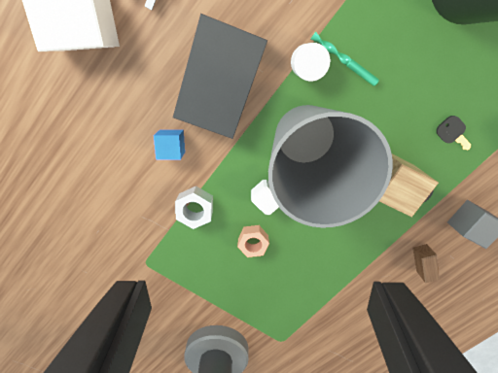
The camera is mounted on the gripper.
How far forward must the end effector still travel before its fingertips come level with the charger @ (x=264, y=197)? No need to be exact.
214 mm.
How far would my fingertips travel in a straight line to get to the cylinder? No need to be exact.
238 mm.
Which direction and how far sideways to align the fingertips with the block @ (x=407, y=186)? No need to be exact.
144 mm to the right.
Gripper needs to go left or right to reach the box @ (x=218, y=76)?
Left.
